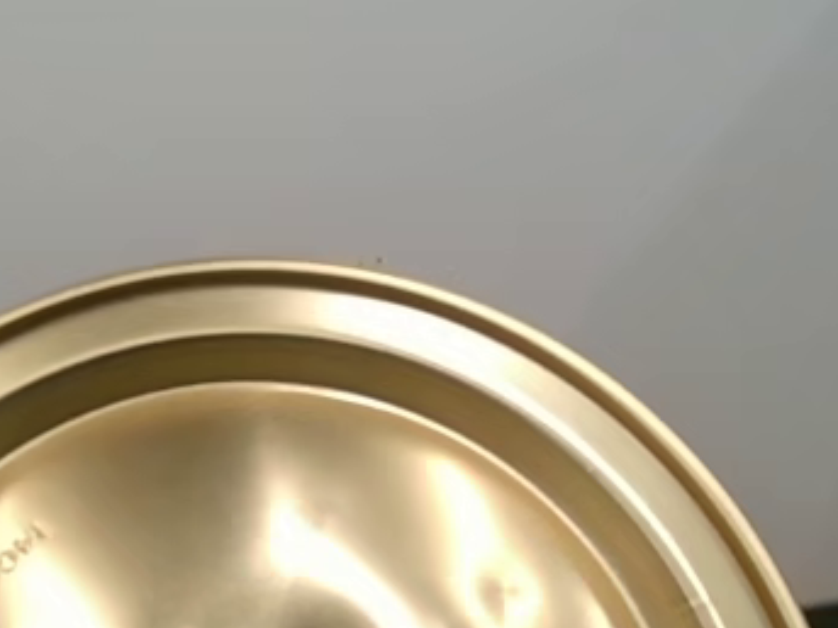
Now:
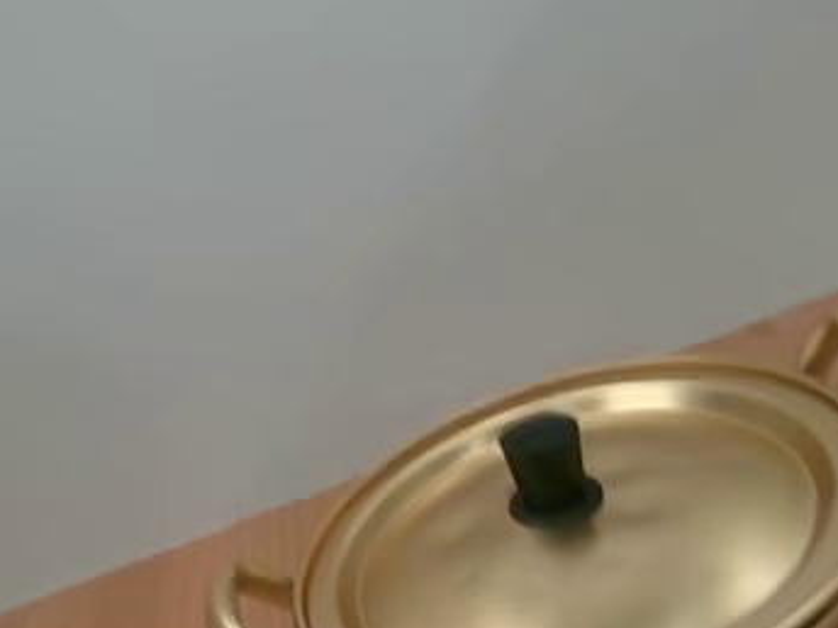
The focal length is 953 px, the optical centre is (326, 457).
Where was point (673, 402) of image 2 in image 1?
out of view
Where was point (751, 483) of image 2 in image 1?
out of view
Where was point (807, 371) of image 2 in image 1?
out of view
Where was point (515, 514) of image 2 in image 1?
out of view
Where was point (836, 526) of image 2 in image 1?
out of view
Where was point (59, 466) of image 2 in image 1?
out of view
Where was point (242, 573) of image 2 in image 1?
out of view
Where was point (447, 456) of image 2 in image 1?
out of view
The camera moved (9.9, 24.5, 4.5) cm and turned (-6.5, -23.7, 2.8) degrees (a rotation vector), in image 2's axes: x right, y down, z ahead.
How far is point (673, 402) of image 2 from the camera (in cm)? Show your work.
In image 1: out of view, so can't triangulate
Depth ≈ 30.7 cm
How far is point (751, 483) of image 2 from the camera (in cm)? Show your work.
In image 1: out of view, so can't triangulate
Depth ≈ 25.7 cm
